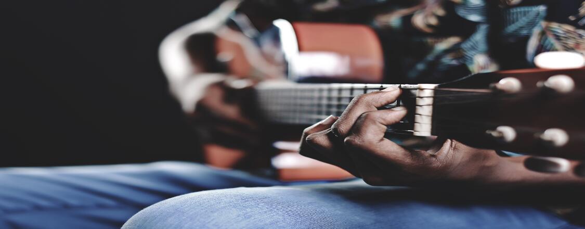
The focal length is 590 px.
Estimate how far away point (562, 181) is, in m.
0.377
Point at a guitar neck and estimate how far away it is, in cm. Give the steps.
Location: (310, 99)
Edges: (258, 105), (418, 87)
Apparent span = sqrt((418 - 258)^2 + (105 - 87)^2) = 161 px
Actual span: about 14.3 cm
Distance from the camera = focal length * actual span / apparent span = 590 * 14.3 / 161 = 52.4 cm
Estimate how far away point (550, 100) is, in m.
0.304
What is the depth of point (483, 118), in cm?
32.5
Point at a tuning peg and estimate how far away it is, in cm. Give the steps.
Location: (547, 164)
Edges: (524, 163), (570, 166)
Apparent span = sqrt((570 - 524)^2 + (166 - 163)^2) = 46 px
Actual span: about 2.4 cm
Distance from the camera = focal length * actual span / apparent span = 590 * 2.4 / 46 = 30.8 cm
